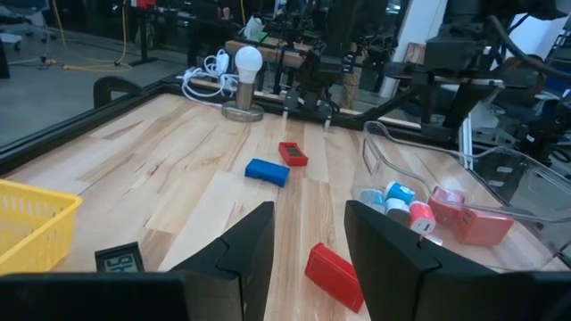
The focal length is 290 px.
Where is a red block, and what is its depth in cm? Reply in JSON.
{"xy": [480, 227], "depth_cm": 37.5}
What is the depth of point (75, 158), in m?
0.400
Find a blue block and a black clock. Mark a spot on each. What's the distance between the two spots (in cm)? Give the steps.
Blue block: at (264, 170), depth ≈ 43.7 cm
Black clock: at (119, 259), depth ≈ 25.3 cm
Difference across the image ≈ 13.5 cm
Depth difference = 43.7 - 25.3 = 18.4 cm
Straight-line distance = √(difference across the image² + depth difference²) = √(13.5² + 18.4²) = 22.8 cm
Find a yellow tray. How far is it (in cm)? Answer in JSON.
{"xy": [38, 209], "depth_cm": 24.6}
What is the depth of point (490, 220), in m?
0.370
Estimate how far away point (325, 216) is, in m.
0.388
